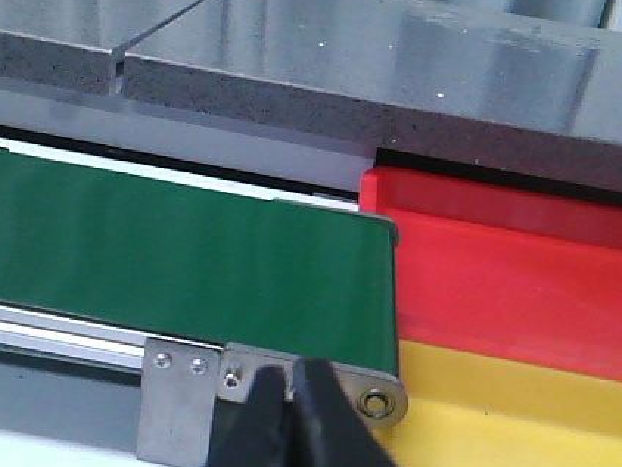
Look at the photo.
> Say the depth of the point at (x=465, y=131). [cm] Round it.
Roughly 58 cm from the viewpoint.
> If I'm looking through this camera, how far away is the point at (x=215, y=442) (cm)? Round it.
About 33 cm from the camera.
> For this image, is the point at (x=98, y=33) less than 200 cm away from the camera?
yep
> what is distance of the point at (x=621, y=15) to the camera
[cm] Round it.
Depth: 117 cm.
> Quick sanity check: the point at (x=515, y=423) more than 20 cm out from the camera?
yep
